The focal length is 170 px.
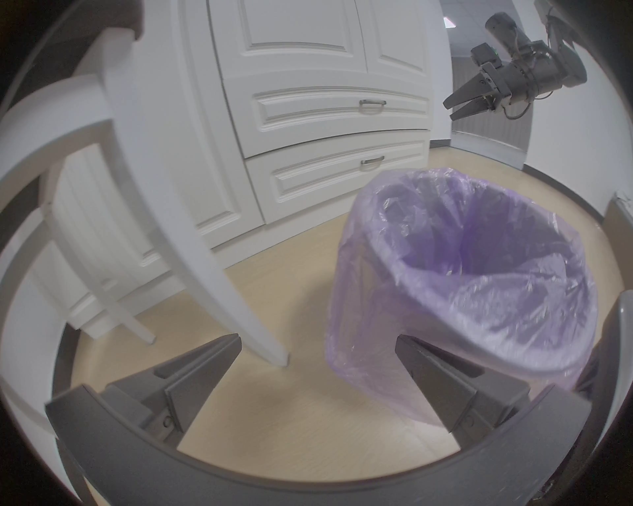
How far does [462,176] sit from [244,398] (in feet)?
1.51

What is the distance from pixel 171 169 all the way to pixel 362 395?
0.54 m

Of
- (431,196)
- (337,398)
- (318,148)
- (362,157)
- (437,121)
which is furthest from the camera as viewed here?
(437,121)

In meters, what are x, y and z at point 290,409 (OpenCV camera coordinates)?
(-0.039, 0.237, 0.202)

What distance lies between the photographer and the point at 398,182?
0.14 meters

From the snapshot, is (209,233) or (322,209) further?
(322,209)

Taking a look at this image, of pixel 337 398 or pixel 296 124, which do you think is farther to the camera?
pixel 296 124

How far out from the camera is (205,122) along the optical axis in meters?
0.26

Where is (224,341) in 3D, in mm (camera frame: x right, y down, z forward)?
(-48, 46, 77)

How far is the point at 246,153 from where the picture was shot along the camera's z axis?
33.1 centimetres

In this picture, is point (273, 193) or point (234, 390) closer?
point (234, 390)

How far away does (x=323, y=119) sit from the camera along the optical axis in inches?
14.54

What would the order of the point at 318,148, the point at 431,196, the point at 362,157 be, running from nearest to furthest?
the point at 431,196 < the point at 318,148 < the point at 362,157

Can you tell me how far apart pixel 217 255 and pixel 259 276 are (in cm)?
13.7

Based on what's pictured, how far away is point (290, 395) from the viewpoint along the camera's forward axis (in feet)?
0.72

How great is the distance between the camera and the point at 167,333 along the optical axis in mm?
319

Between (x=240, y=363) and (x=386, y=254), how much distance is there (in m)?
0.32

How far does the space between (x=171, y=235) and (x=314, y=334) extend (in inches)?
10.87

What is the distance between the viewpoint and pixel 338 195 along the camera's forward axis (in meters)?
0.53

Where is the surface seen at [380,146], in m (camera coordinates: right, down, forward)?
(0.220, -0.369, 0.507)

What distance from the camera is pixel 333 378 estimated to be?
233mm

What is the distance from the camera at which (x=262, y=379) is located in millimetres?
242

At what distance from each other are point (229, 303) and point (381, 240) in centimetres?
14.2
